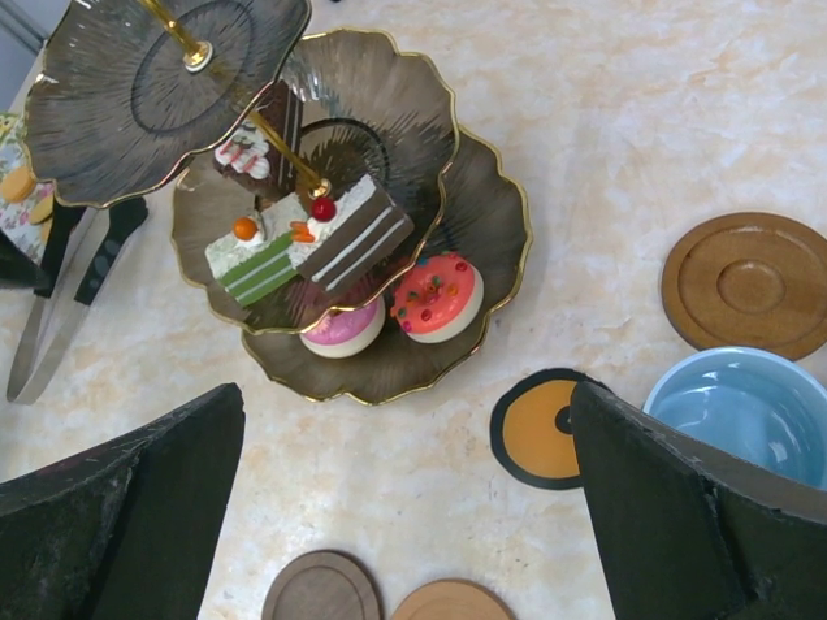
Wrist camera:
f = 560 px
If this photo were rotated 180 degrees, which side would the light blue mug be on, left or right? left
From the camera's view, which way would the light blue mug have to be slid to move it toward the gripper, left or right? left
